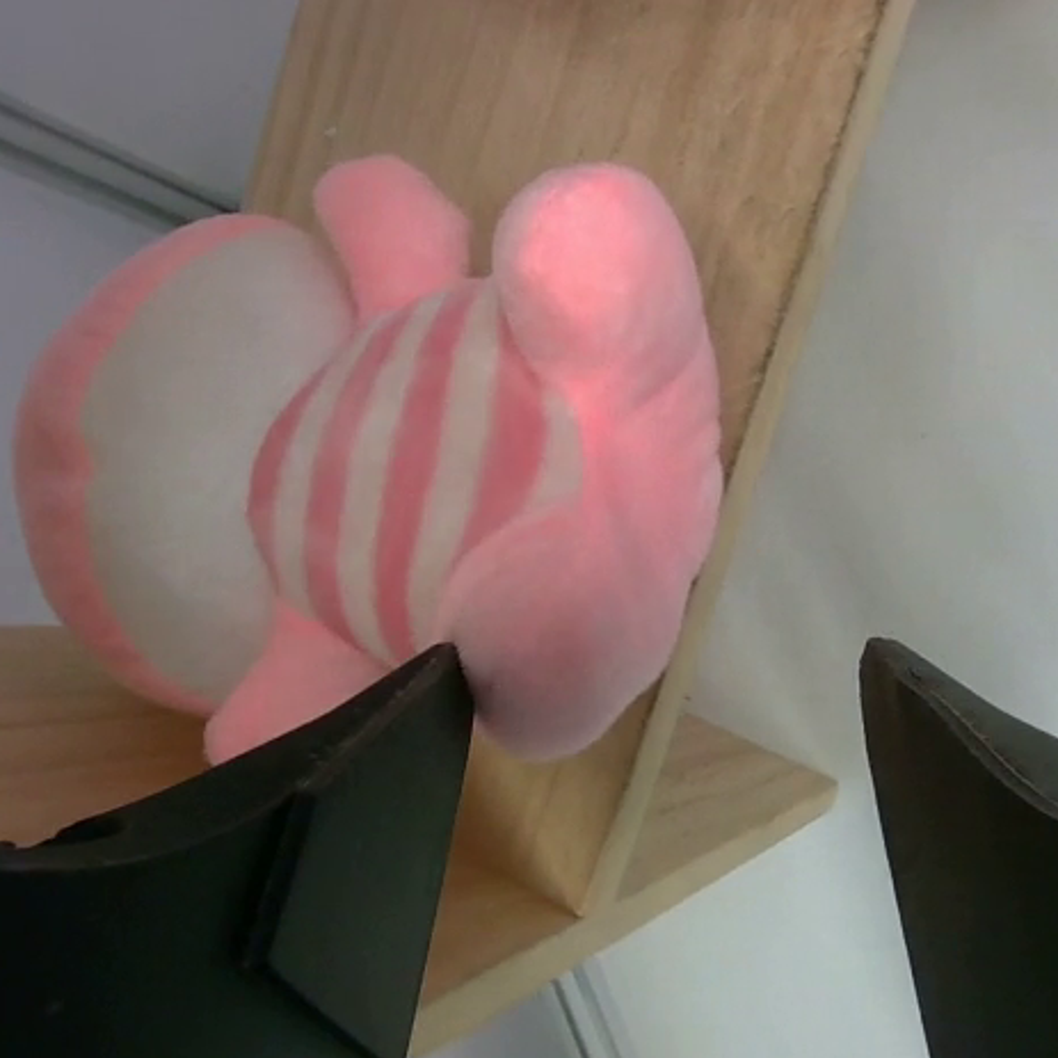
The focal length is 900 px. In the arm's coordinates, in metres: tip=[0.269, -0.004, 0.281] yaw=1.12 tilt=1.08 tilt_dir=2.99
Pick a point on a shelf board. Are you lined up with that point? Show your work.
Shelf board: pixel (30, 743)
Going straight down, the gripper lands at: (976, 668)
Error right in the image ≈ -0.159 m
Error up in the image ≈ -0.018 m
Image right, in the arm's axes = (cos(yaw), sin(yaw)) = (cos(1.12), sin(1.12)) = (0.436, 0.900)
Image up, in the arm's axes = (-sin(yaw), cos(yaw)) = (-0.900, 0.436)
Move = error right × image right + error up × image up = -0.159 × (0.436, 0.900) + (-0.018) × (-0.900, 0.436) = (-0.053, -0.151) m
Target = tip + move = (0.269, -0.004) + (-0.053, -0.151) = (0.216, -0.155) m
Distance to move = √((-0.053)² + (-0.151)²) = 0.160 m
Lined up (within 0.02 m)? 0.160 ≥ 0.02, so no
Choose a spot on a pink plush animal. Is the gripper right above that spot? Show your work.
Pink plush animal: pixel (298, 474)
Going straight down, the gripper lands at: (976, 668)
Error right in the image ≈ -0.069 m
Error up in the image ≈ 0.037 m
Image right, in the arm's axes = (cos(yaw), sin(yaw)) = (cos(1.12), sin(1.12)) = (0.436, 0.900)
Image up, in the arm's axes = (-sin(yaw), cos(yaw)) = (-0.900, 0.436)
Move = error right × image right + error up × image up = -0.069 × (0.436, 0.900) + 0.037 × (-0.900, 0.436) = (-0.063, -0.046) m
Target = tip + move = (0.269, -0.004) + (-0.063, -0.046) = (0.206, -0.050) m
Distance to move = √((-0.063)² + (-0.046)²) = 0.078 m
Lined up (within 0.02 m)? 0.078 ≥ 0.02, so no
